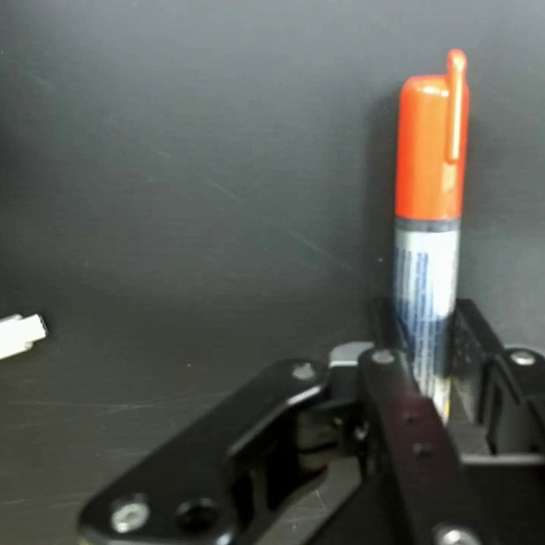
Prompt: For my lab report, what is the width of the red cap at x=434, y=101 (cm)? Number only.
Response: 1.7

